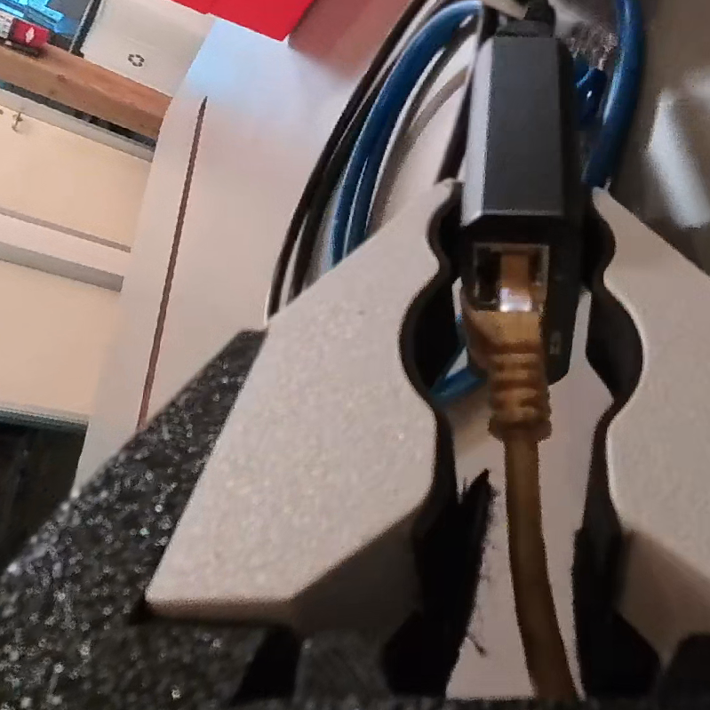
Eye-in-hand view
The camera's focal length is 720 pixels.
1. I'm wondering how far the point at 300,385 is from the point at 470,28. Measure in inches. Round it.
8 inches
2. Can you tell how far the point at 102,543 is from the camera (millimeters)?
77 millimeters
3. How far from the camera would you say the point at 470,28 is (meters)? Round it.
0.25 meters
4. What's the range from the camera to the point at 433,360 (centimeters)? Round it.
11 centimeters
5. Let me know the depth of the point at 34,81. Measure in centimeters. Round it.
360 centimeters
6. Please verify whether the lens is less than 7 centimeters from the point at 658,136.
nope
